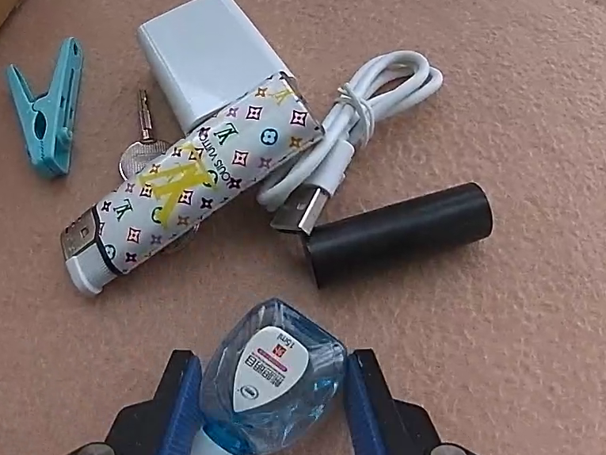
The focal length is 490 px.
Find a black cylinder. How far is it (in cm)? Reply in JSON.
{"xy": [447, 219], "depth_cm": 12.4}
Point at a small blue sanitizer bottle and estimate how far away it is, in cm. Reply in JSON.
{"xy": [275, 372], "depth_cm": 10.8}
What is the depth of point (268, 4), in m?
0.171
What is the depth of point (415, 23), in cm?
16.4
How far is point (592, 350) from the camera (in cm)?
12.1
